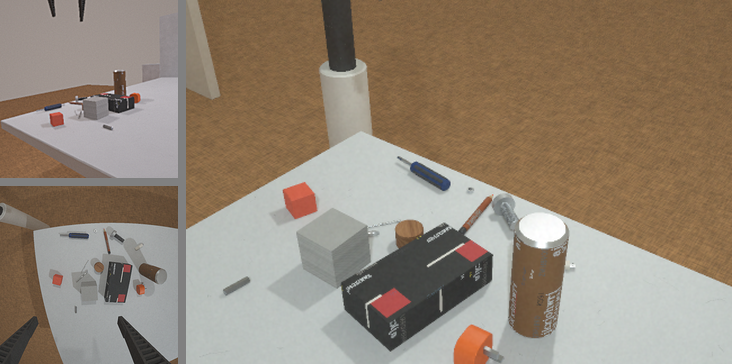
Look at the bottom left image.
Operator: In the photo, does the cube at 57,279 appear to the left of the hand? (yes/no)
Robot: yes
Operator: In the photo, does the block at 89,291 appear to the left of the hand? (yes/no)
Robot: no
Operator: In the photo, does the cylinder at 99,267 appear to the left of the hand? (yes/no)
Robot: no
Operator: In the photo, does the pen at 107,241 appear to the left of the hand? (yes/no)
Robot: no
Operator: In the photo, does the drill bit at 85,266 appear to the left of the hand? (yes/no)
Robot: no
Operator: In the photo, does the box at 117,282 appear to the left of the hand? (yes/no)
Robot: no
